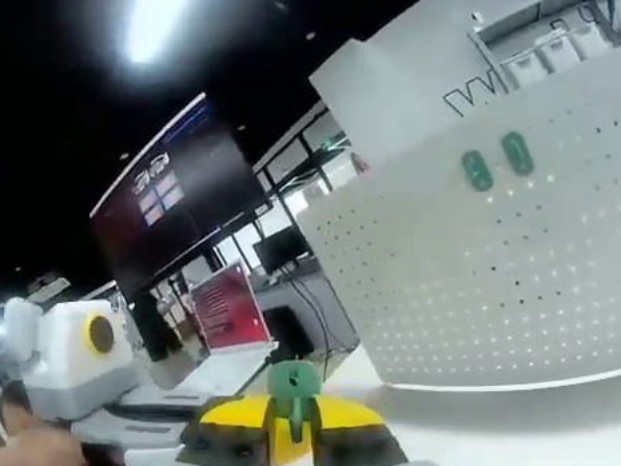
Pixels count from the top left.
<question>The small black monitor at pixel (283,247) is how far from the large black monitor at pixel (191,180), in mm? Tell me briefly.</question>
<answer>My estimate is 2401 mm.</answer>
